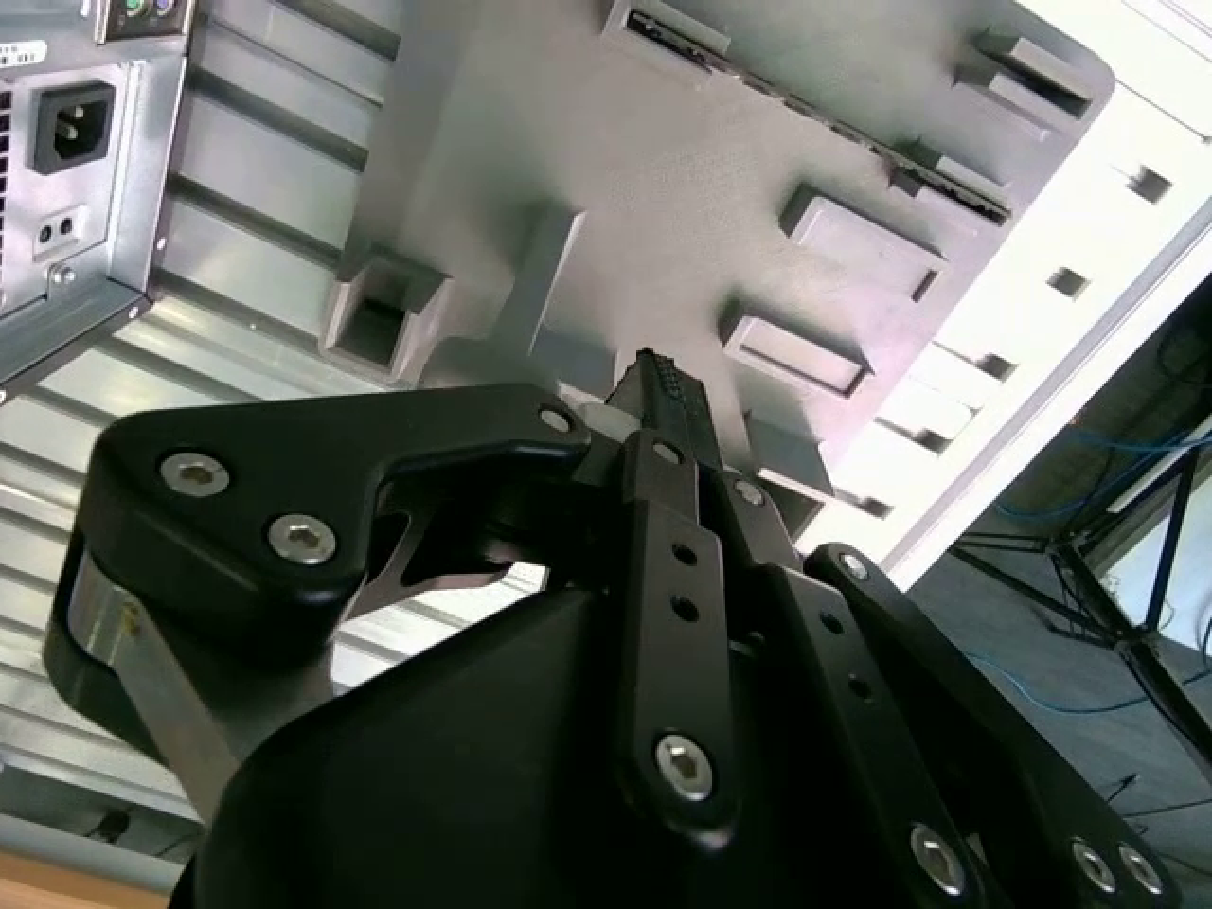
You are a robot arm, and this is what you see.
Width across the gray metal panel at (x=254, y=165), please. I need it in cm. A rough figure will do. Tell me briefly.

3 centimetres or so.

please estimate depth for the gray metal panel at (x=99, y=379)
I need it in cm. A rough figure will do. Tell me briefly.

Maybe 32 centimetres.

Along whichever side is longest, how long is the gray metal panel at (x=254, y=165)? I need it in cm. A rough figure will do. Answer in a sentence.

I'd guess 6 centimetres.

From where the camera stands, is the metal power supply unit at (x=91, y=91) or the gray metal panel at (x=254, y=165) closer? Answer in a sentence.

It looks like the metal power supply unit is nearer.

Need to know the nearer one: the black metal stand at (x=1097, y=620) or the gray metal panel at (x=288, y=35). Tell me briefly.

Going with the gray metal panel.

